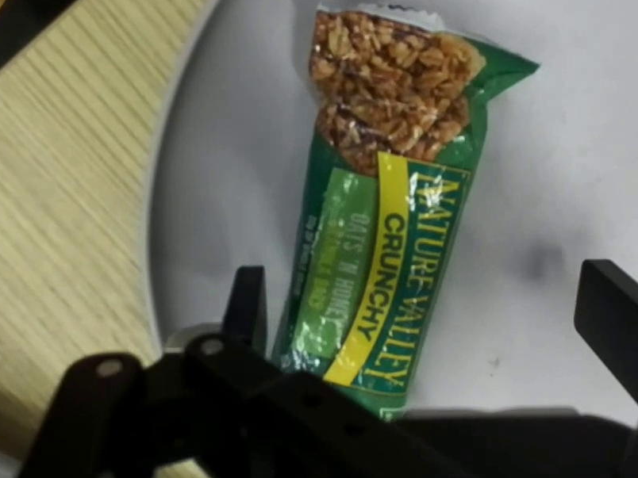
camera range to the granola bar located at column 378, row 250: 15 centimeters.
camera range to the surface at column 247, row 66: 16 centimeters.
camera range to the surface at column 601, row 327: 15 centimeters.
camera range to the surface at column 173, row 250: 17 centimeters.
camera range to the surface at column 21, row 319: 19 centimeters.
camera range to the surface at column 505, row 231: 18 centimeters.
